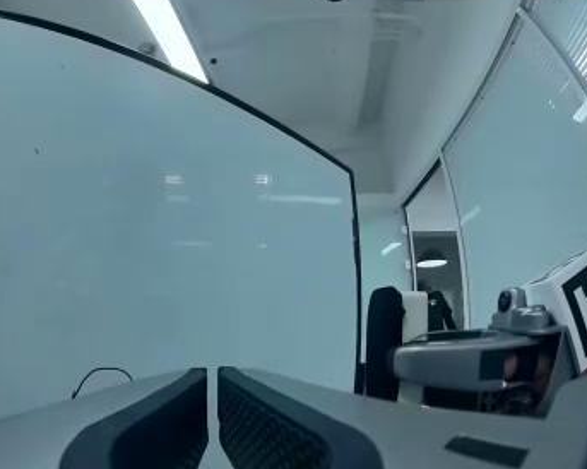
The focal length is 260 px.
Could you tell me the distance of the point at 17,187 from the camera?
206 millimetres

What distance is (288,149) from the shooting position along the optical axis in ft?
2.10

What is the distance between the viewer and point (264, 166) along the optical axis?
560 mm

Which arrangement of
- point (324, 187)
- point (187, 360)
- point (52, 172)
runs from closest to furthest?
1. point (52, 172)
2. point (187, 360)
3. point (324, 187)

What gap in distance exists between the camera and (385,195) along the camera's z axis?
286.3cm

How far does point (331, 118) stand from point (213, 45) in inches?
65.47

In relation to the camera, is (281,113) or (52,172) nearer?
(52,172)

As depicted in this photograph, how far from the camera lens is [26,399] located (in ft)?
0.53

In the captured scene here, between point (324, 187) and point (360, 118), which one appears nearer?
point (324, 187)

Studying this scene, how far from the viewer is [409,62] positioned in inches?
85.58

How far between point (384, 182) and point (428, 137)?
1.02 metres

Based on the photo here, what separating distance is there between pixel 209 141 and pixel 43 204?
12.37 inches

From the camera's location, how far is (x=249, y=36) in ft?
6.62

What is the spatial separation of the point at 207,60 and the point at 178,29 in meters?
1.00

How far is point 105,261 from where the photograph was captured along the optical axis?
11.06 inches

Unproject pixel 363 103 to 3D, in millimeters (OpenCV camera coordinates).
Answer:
(903, -1565, 3073)

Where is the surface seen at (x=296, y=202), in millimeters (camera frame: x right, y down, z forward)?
(9, -74, 615)

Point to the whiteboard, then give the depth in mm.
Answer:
(60, 240), 240 mm
